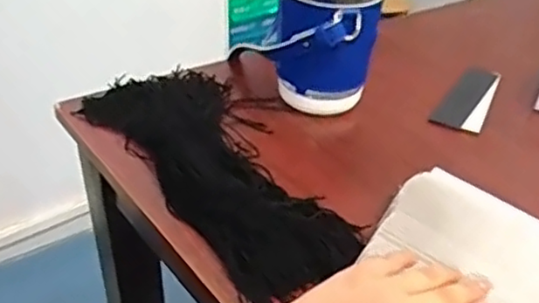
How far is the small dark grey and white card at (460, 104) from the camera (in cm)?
66.0
